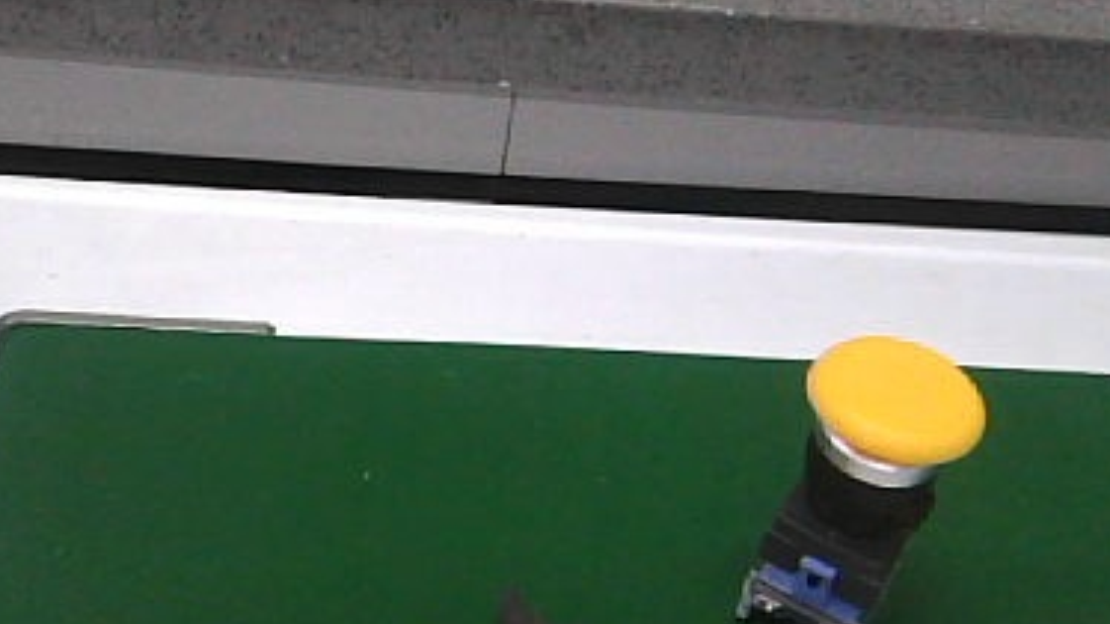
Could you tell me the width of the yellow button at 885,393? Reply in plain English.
3.8 centimeters
